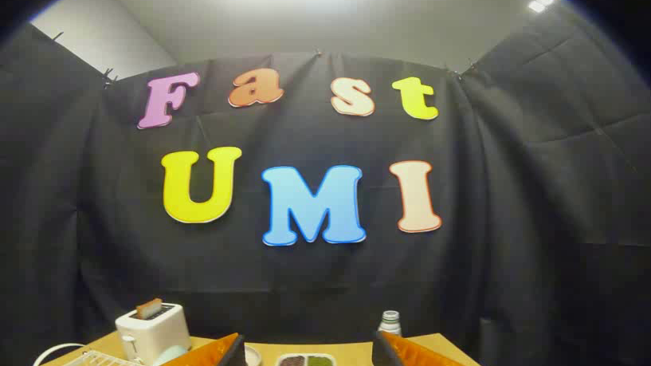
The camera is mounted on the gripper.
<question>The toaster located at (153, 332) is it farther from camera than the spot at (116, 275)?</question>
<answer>no</answer>
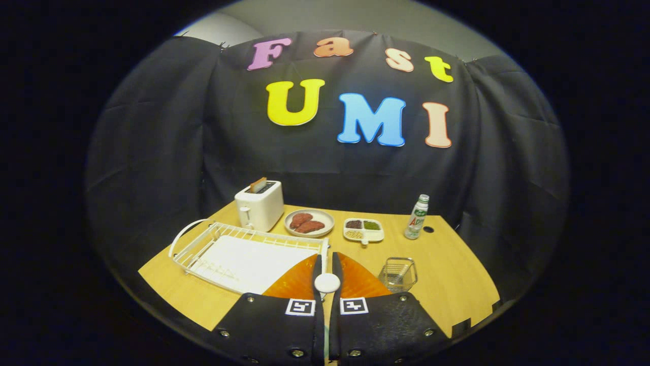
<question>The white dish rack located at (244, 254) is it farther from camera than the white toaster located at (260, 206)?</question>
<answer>no</answer>
